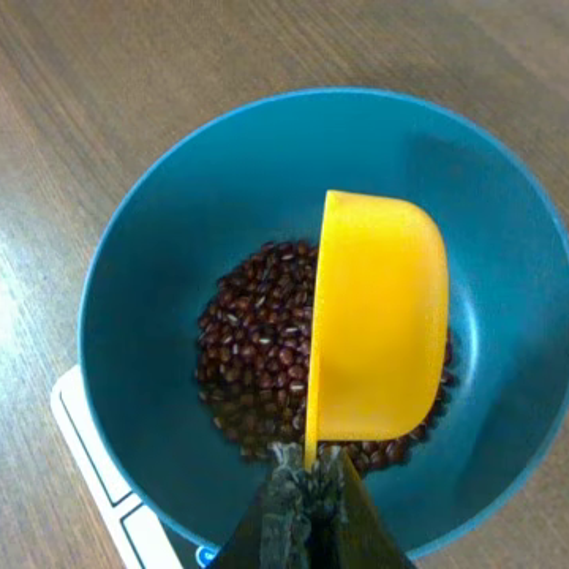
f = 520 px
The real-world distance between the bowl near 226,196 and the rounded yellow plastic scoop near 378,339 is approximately 14.6 centimeters.
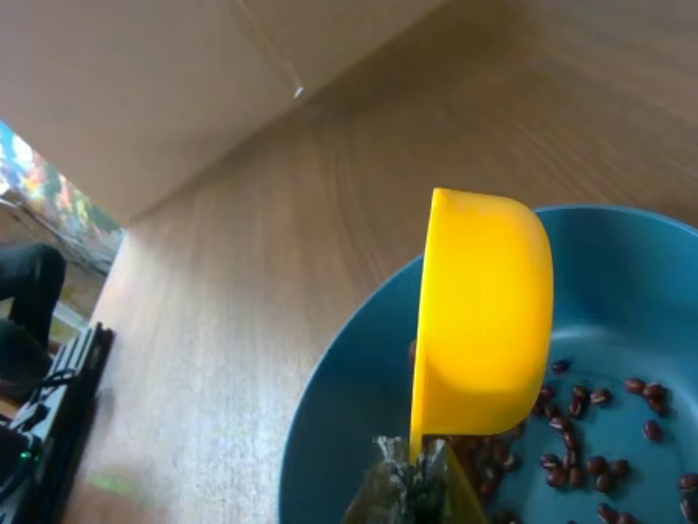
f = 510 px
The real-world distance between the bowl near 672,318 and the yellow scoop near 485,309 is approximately 11.7 centimeters.
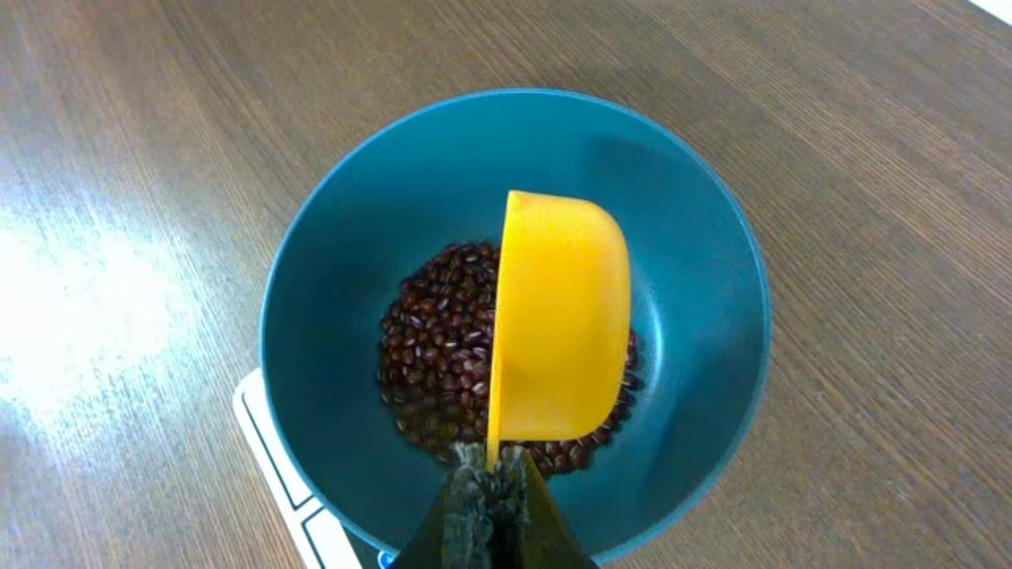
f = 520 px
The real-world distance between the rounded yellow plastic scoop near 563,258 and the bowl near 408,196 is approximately 13.7 centimeters.
